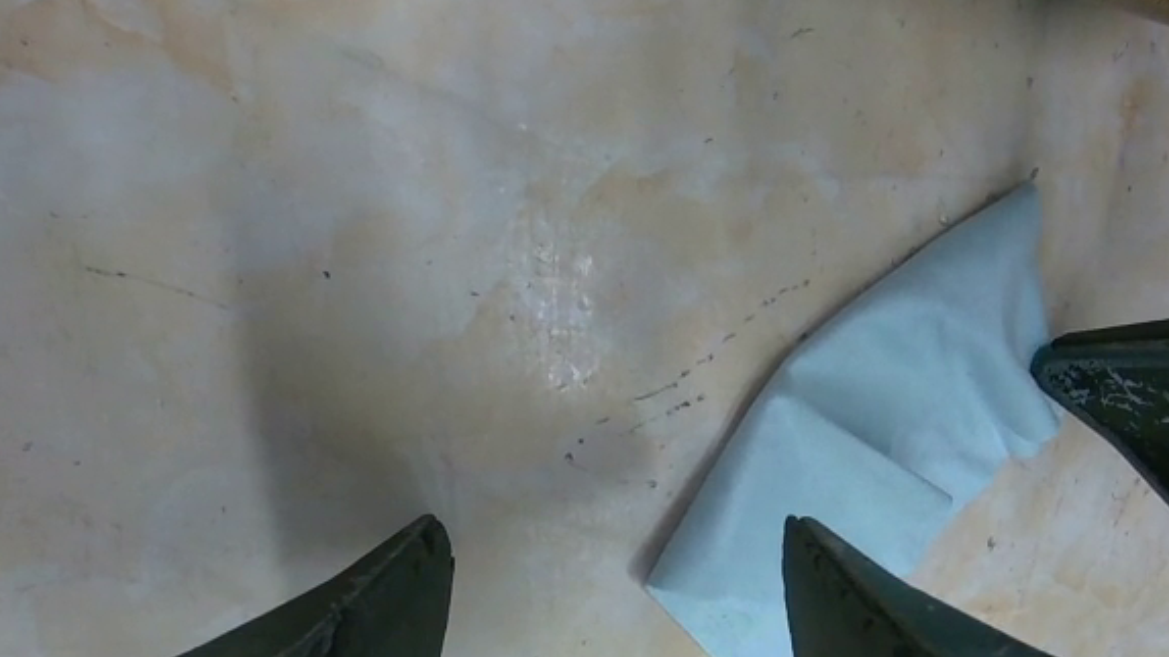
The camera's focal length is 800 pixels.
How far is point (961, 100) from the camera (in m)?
0.186
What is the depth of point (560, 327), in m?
0.155
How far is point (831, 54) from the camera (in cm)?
16.7
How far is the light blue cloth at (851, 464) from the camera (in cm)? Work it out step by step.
True size ≈ 13.0 cm
Edge pixels: (688, 631), (1039, 275)
Size in pixels = sqrt((1039 - 688)^2 + (631 - 275)^2) = 500 px
Distance from the camera = focal length * true size / size in pixels = 800 * 13.0 / 500 = 20.8 cm
